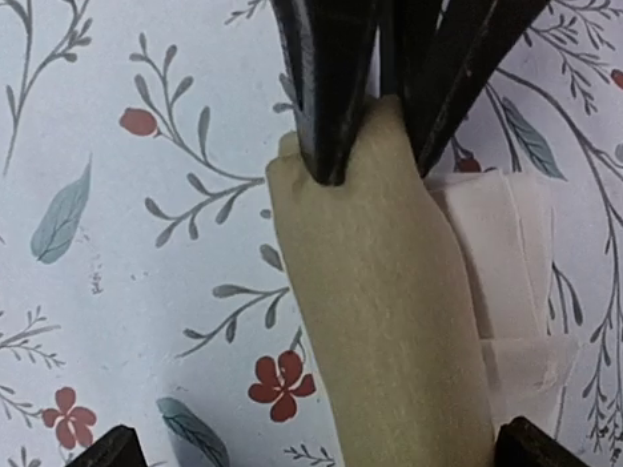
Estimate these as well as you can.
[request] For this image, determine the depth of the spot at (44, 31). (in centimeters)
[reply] 10.8 cm.
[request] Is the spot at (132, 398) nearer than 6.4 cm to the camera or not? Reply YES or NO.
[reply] NO.
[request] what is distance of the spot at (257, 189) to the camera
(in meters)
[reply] 0.112 m.
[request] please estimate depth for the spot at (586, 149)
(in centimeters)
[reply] 11.6 cm.
